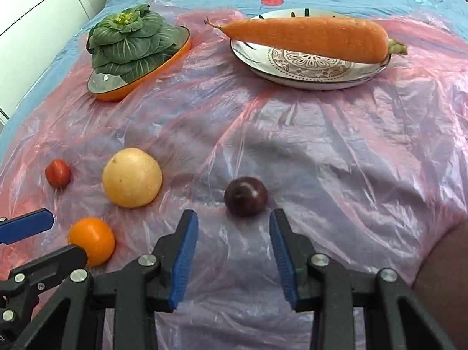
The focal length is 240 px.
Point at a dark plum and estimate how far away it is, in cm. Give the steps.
Pixel: (245, 196)
Opposite edges: (223, 197), (267, 197)
Size in pixels = 267 - 223 = 44 px
Actual size ≈ 2.8 cm
Depth = focal length * actual size / size in pixels = 240 * 2.8 / 44 = 15.3 cm
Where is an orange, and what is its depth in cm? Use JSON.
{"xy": [92, 240], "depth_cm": 14.7}
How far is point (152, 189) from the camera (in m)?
0.178
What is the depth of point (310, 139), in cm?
16.5
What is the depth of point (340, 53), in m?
0.205
